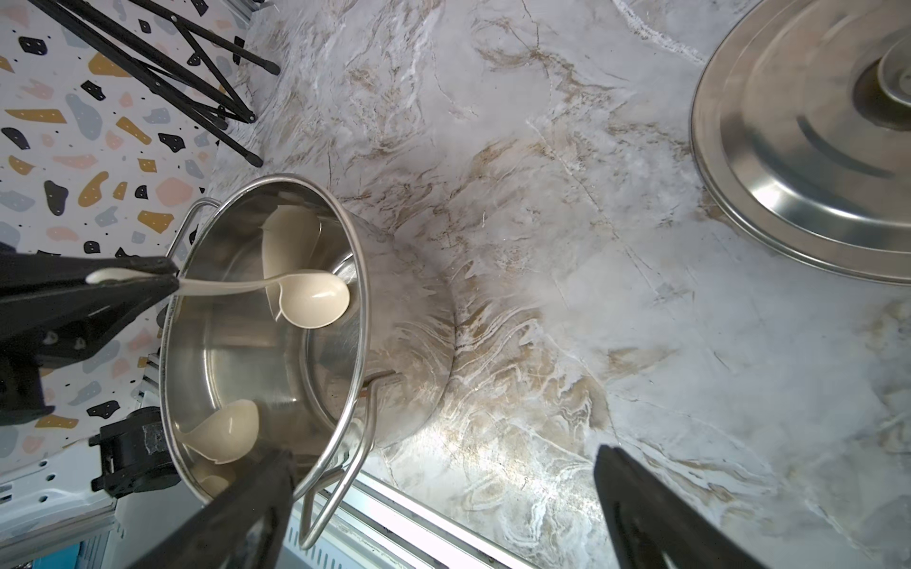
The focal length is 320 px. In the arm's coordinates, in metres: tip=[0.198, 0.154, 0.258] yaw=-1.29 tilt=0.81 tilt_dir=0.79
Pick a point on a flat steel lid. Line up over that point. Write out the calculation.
Flat steel lid: pixel (808, 147)
Where the gripper would land: (565, 392)
Error right in the image ≈ 0.196 m
Error up in the image ≈ 0.181 m
Image right, in the arm's axes = (cos(yaw), sin(yaw)) = (cos(-1.29), sin(-1.29)) = (0.277, -0.961)
Image up, in the arm's axes = (-sin(yaw), cos(yaw)) = (0.961, 0.277)
Move = error right × image right + error up × image up = 0.196 × (0.277, -0.961) + 0.181 × (0.961, 0.277) = (0.228, -0.138) m
Goal = tip + move = (0.198, 0.154) + (0.228, -0.138) = (0.426, 0.016) m
Length of the move = √(0.228² + (-0.138)²) = 0.267 m
Lined up already (within 0.02 m)? 0.267 ≥ 0.02, so no
